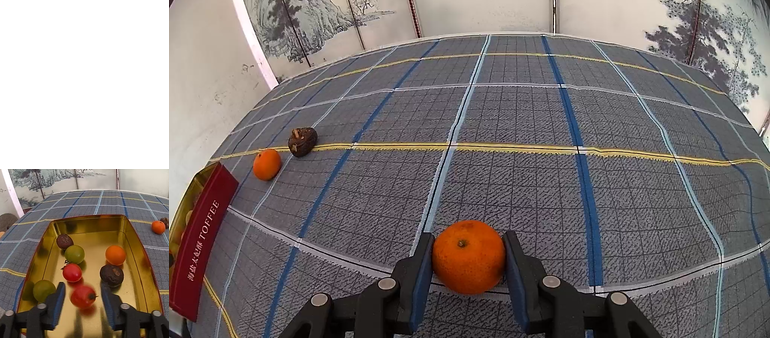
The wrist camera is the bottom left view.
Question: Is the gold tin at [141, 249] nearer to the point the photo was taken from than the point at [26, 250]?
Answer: yes

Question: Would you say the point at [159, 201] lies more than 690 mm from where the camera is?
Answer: no

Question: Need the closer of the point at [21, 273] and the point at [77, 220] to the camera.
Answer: The point at [21, 273] is closest.

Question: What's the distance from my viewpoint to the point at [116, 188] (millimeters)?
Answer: Close to 825 mm.

